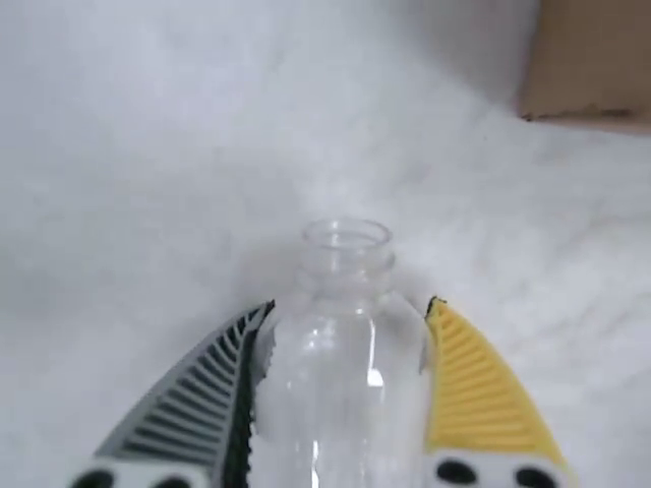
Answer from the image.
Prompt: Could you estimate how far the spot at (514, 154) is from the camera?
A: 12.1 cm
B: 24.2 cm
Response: A

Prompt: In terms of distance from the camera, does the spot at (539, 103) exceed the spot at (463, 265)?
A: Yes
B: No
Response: B

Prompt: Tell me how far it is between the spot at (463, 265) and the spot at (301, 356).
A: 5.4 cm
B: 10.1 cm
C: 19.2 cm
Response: A

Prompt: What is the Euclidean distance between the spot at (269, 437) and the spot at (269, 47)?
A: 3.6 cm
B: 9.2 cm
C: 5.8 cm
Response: B

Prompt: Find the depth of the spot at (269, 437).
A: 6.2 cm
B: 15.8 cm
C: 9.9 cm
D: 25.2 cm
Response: C

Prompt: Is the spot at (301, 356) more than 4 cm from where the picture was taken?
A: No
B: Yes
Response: B

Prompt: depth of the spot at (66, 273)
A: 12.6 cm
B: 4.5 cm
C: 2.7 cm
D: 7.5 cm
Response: A

